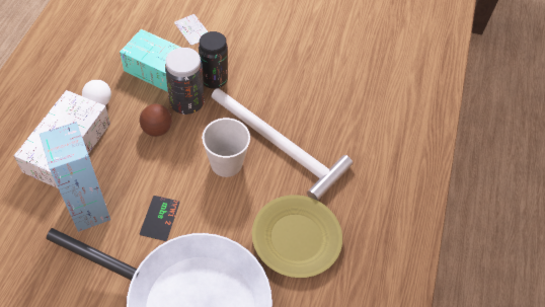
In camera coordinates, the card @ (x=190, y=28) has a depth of 1413 millimeters.
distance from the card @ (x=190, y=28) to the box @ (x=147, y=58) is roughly 181 millimeters
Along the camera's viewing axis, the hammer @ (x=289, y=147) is 1218 millimeters out.
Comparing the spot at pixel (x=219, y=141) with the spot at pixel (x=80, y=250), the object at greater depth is the spot at pixel (x=219, y=141).
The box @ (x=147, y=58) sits 1274 millimeters from the camera.
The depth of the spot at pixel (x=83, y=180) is 996 millimeters.
